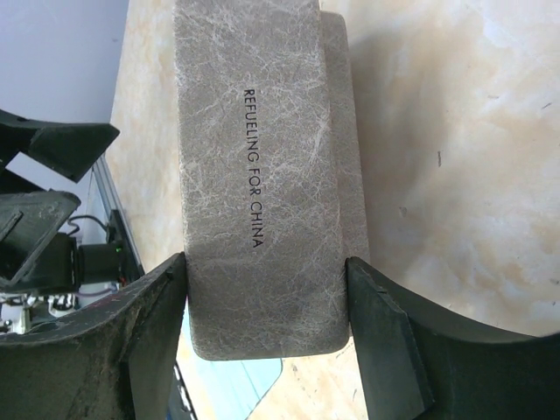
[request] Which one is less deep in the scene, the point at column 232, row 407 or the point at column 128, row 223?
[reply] the point at column 232, row 407
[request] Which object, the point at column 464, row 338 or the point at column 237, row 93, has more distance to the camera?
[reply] the point at column 237, row 93
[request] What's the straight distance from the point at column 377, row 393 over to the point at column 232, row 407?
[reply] 0.256 m
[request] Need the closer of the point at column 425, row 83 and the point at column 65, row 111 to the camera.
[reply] the point at column 425, row 83
